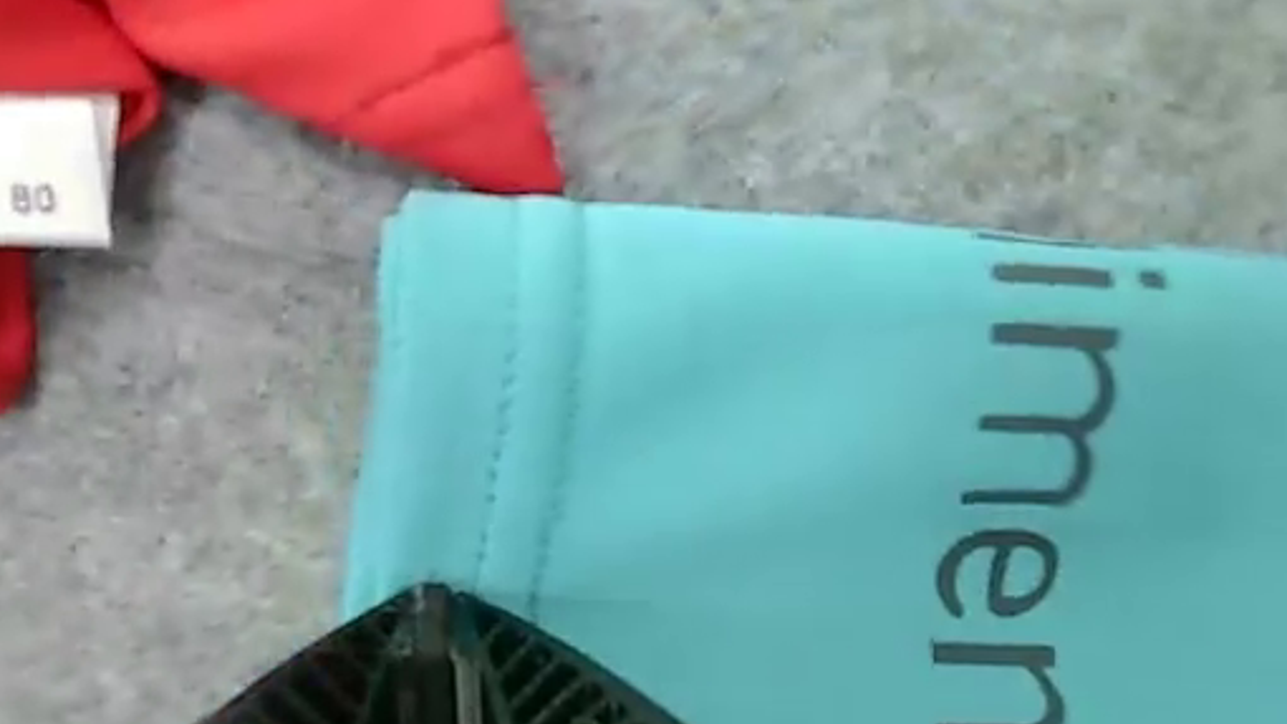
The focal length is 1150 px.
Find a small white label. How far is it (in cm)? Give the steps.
Position in the image: (34, 155)
Edge pixels: (30, 97), (30, 245)
Apparent span = 245 - 97 = 148 px
Actual span ≈ 1.6 cm
Depth = focal length · actual span / apparent span = 1150 · 1.6 / 148 = 12.4 cm
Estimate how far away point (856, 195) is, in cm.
13.2
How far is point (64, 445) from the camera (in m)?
0.133
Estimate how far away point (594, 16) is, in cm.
13.2
